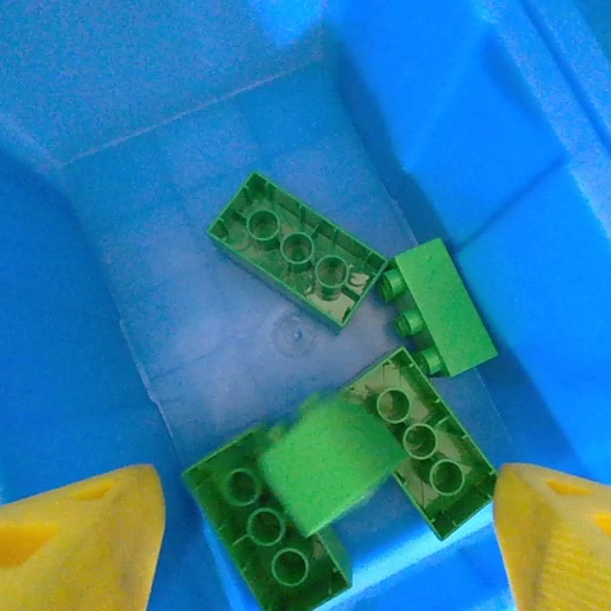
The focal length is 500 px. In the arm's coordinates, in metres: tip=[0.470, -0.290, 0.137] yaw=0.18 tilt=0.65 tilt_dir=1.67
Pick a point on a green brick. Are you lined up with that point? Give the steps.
Green brick: pixel (273, 234)
Going straight down, the gripper lands at: (316, 458)
Offset right in the image ≈ -0.015 m
Offset up in the image ≈ 0.078 m
Image right, in the arm's axes = (cos(yaw), sin(yaw)) = (cos(0.18), sin(0.18)) = (0.984, 0.179)
Image up, in the arm's axes = (-sin(yaw), cos(yaw)) = (-0.179, 0.984)
Move = offset right × image right + offset up × image up = -0.015 × (0.984, 0.179) + 0.078 × (-0.179, 0.984) = (-0.029, 0.074) m
New position = tip + move = (0.470, -0.290) + (-0.029, 0.074) = (0.441, -0.216) m
Distance to move = √((-0.029)² + 0.074²) = 0.079 m
Lined up (within 0.02 m)? 0.079 ≥ 0.02, so no
